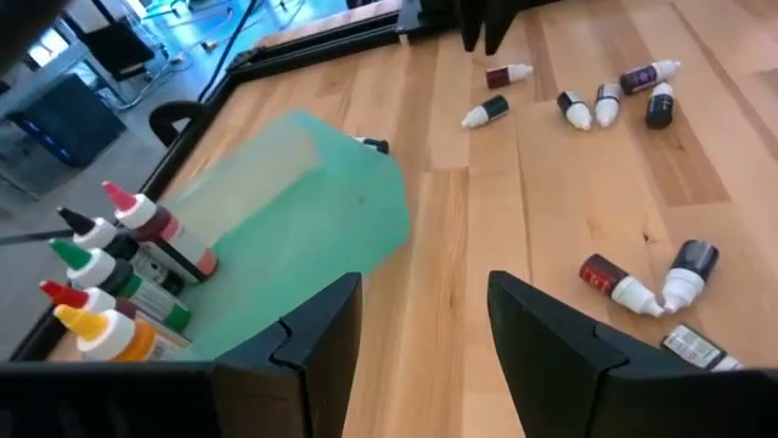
In an unmirrored copy of the camera image, which side of the red-labelled bottle at x=174, y=245 would the small dark bottle at x=663, y=101 appear on: right or left?
right
Gripper's trailing side when heading for the red-labelled bottle at x=174, y=245, camera view: right or left?
right
If you numbered the yellow cap at x=88, y=323 and the small dark bottle at x=663, y=101 from left to right, which would get number 1: the yellow cap at x=88, y=323 or the small dark bottle at x=663, y=101?
the yellow cap
Suppose a person claims the red-labelled bottle at x=174, y=245 is closer to the lens than the yellow cap at x=88, y=323. Is that person wrong or right?
wrong
If the photo is rotated 90 degrees clockwise, which ends up farther left: the red-labelled bottle at x=174, y=245 or the small dark bottle at x=663, y=101?
the red-labelled bottle
If the camera were rotated 180 degrees about its viewing axis, would the yellow cap at x=88, y=323 appear to the left of the gripper?
no
